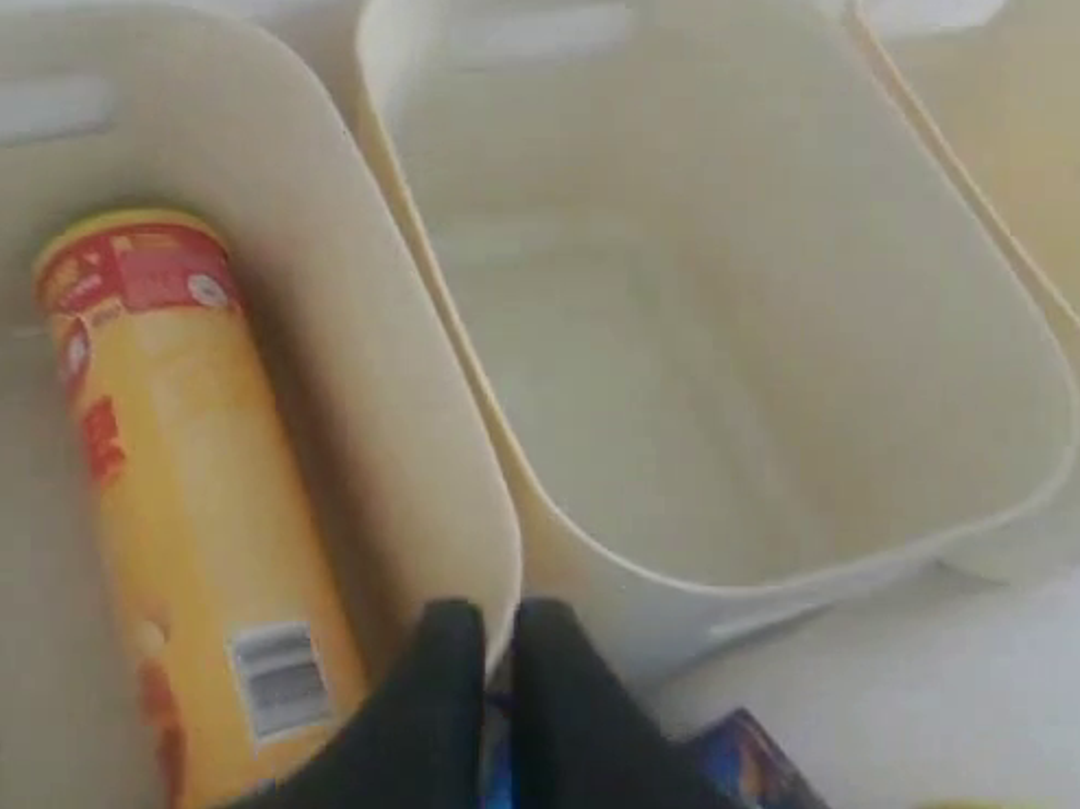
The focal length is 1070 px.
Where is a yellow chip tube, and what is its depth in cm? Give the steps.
Location: (193, 506)
Endpoints: (99, 531), (299, 478)
Apparent size = sqrt((299 - 99)**2 + (531 - 478)**2) = 207 px
Real size ~ 6.4 cm
Depth = focal length * real size / apparent size = 1070 * 6.4 / 207 = 33.1 cm
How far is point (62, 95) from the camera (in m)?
0.348
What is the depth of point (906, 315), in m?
0.364
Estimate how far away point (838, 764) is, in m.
0.405
